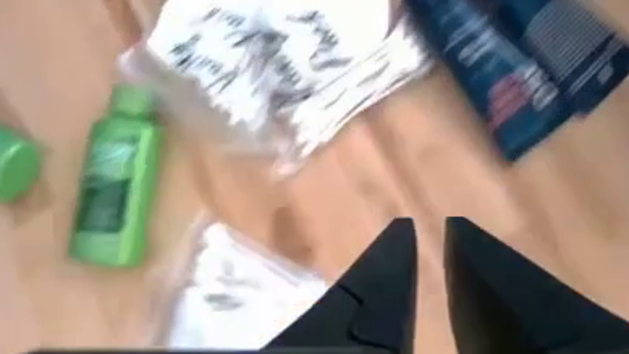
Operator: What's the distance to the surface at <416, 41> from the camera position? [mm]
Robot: In camera coordinates, the surface at <416, 41> has a depth of 265 mm.
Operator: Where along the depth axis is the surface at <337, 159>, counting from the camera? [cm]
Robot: The surface at <337, 159> sits 27.4 cm from the camera.
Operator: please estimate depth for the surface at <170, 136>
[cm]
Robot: The surface at <170, 136> appears at a camera distance of 31.3 cm.
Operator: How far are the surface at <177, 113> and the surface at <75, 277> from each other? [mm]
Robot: A string stretched from the surface at <177, 113> to the surface at <75, 277> would measure 110 mm.
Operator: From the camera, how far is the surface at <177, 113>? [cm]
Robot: The surface at <177, 113> lies at roughly 30.4 cm from the camera.
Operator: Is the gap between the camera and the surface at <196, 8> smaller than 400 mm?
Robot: Yep.
